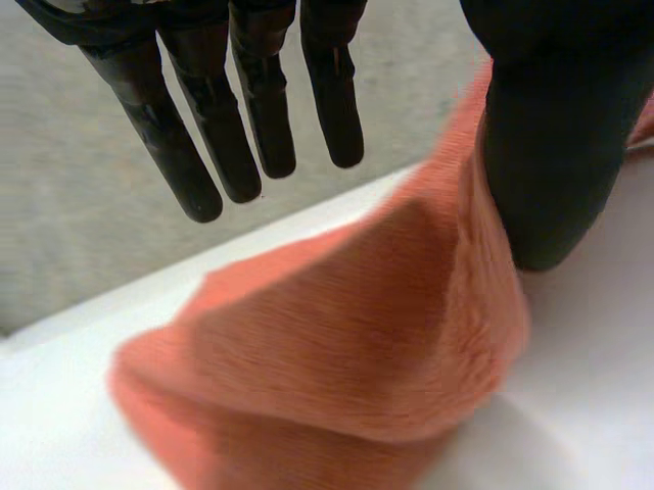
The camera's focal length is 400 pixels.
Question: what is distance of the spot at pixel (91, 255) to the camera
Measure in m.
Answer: 0.594

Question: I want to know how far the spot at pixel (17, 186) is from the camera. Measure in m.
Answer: 0.550

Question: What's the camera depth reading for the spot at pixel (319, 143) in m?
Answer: 0.644

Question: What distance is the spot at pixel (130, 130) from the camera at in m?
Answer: 0.571

